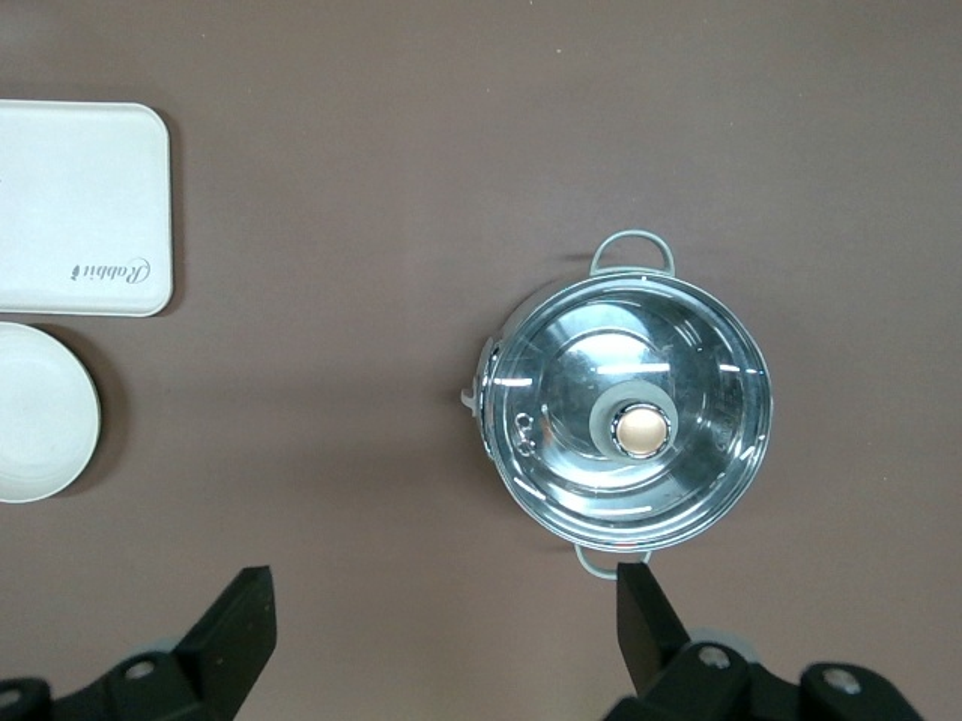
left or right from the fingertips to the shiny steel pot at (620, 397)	right
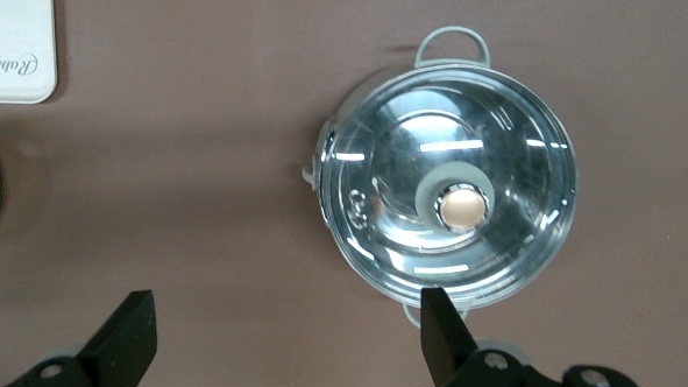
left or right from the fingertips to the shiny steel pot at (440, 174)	right
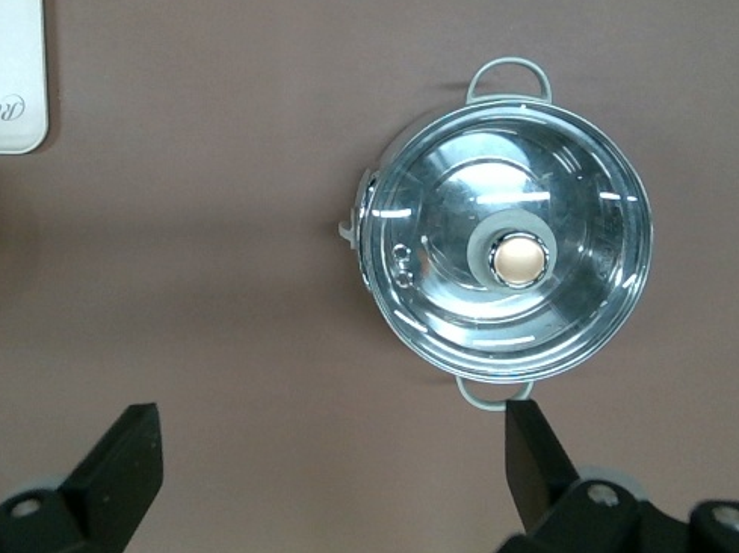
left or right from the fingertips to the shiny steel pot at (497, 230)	right
